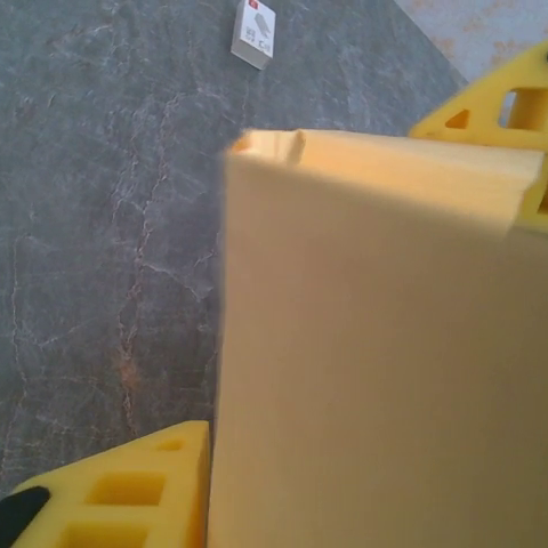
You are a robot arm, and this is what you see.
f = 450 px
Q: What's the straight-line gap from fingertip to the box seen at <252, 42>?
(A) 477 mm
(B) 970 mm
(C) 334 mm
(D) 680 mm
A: (C)
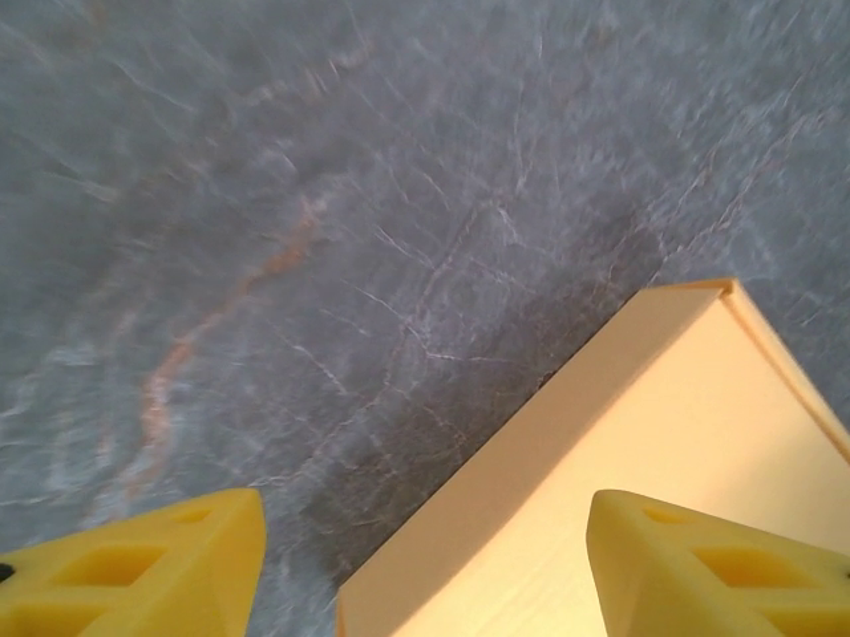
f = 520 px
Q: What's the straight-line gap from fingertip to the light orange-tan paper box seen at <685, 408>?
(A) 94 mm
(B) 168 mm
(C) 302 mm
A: (A)
